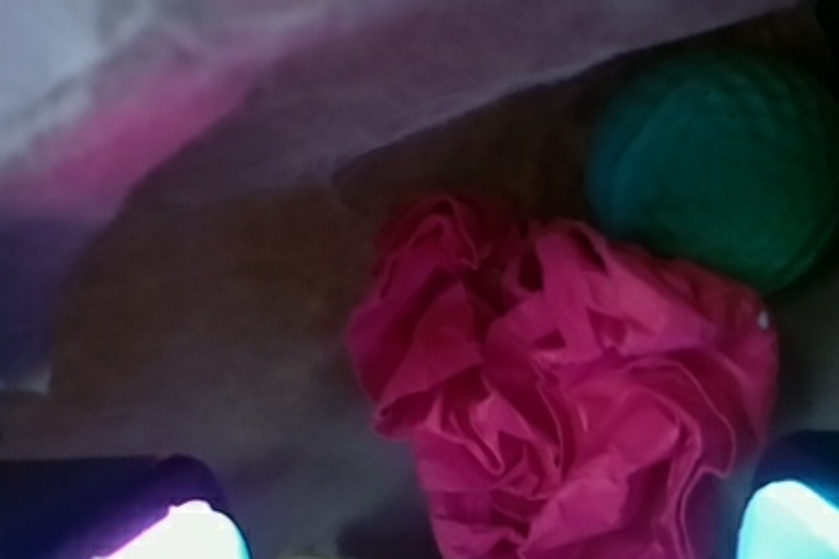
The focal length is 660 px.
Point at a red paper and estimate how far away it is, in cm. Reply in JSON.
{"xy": [565, 376], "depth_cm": 8.2}
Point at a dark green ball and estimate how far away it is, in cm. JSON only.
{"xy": [720, 150], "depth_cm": 8.7}
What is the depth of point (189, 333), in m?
0.110
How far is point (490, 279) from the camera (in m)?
0.091
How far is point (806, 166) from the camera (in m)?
0.085
